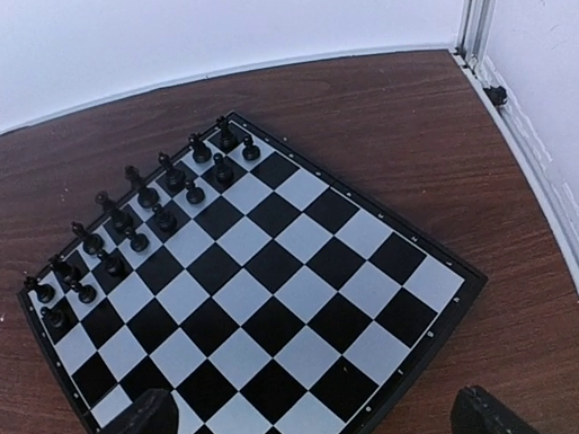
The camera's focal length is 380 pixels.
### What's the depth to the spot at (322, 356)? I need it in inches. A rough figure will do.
9 inches

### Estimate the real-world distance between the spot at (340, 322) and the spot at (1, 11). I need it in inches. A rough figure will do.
21 inches

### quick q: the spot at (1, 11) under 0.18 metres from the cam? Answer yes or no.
No

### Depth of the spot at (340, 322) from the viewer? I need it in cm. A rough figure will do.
24 centimetres

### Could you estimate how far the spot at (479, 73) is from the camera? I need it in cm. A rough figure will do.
43 centimetres

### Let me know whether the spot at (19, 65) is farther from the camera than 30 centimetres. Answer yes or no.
Yes

